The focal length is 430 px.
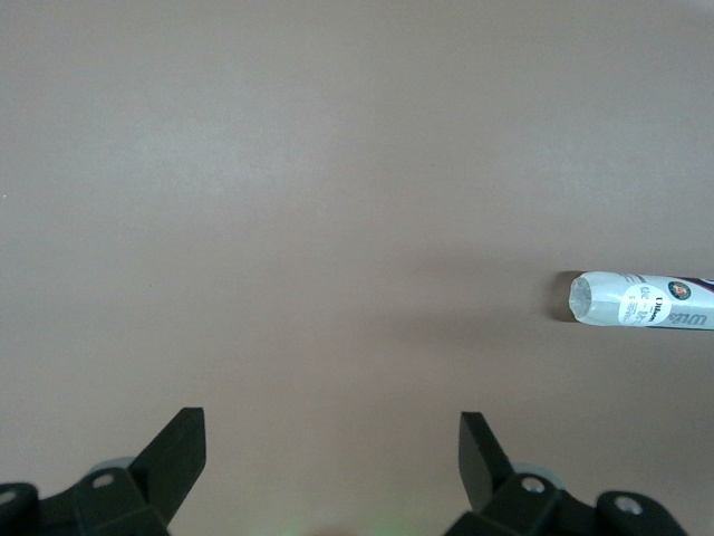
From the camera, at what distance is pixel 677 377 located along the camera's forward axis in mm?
666

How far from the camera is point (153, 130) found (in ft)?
1.931

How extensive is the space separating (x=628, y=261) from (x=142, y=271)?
2.333ft

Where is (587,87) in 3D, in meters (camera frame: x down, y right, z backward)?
(-0.257, 0.314, -0.594)

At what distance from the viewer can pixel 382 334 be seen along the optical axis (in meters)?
0.643

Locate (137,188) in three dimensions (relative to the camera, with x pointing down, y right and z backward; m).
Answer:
(-0.119, -0.311, -0.600)

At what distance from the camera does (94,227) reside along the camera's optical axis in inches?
23.93

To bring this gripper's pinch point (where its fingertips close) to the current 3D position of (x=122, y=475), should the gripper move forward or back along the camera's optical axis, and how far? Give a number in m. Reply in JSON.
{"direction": "back", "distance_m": 0.057}

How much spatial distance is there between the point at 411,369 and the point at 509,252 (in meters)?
0.225

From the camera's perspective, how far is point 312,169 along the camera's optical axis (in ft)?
1.976

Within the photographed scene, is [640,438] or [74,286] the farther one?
[640,438]

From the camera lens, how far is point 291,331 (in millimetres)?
639

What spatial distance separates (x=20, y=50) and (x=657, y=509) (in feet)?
2.559

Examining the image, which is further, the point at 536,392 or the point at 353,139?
the point at 536,392

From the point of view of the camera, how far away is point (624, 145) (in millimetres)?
607

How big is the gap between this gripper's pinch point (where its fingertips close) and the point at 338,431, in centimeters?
53.5

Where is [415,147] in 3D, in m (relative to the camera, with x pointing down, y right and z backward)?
(-0.174, 0.077, -0.601)

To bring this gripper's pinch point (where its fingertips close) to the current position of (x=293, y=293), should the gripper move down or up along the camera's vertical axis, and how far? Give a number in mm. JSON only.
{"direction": "up", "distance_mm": 33}

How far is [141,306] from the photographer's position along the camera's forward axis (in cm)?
62.7

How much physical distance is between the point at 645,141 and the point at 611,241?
0.147 metres

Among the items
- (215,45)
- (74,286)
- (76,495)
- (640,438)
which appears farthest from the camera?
(640,438)

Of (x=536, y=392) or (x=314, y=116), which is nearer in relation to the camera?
(x=314, y=116)

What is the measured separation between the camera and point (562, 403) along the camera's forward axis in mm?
668

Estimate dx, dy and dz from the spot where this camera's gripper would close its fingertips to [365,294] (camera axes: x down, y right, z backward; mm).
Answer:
(-32, 18, -469)

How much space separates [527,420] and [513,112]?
46.1 centimetres

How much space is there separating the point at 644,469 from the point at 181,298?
77.2 centimetres

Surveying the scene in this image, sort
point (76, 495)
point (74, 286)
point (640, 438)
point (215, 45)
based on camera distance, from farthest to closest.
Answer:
point (640, 438)
point (74, 286)
point (215, 45)
point (76, 495)
